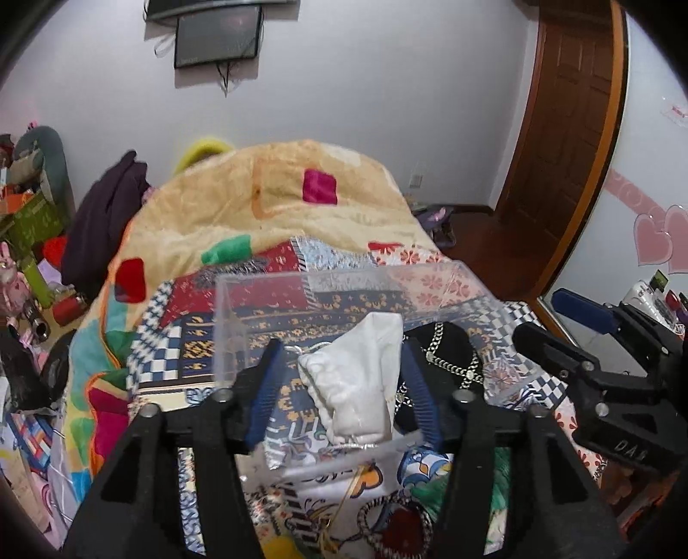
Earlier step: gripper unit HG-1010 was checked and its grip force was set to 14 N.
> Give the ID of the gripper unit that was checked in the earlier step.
HG-1010
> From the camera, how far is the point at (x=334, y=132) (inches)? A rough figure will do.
About 50 inches.
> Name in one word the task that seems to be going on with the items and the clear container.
Sorting
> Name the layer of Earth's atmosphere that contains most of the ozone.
The stratosphere
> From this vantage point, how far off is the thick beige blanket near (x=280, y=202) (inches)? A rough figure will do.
Depth: 21 inches.
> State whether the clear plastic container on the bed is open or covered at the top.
Open at the top
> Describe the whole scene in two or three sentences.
A clear plastic container sits on a bed covered with colorful patterned fabric, with a white cloth item and a black item with a silver-colored chain in it. Black gripper parts with blue pads reach in from the bottom and the right side of the view. Behind the bed are a pale wall with a dark screen, a brown door, and a cluttered pile of belongings on the left.
